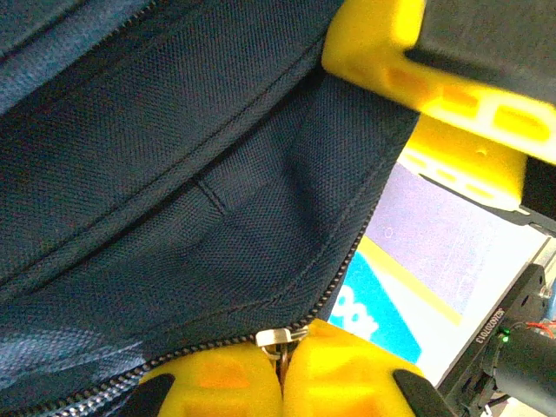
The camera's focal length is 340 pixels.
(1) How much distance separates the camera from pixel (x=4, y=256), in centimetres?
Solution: about 7.5 centimetres
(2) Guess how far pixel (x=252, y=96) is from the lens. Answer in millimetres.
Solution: about 90 millimetres
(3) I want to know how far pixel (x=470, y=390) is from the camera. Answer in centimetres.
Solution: about 31.4 centimetres
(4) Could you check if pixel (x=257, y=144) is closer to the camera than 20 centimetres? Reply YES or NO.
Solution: YES
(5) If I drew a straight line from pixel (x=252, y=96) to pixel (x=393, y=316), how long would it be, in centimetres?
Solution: about 19.6 centimetres
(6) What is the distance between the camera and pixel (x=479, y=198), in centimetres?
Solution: about 10.1 centimetres
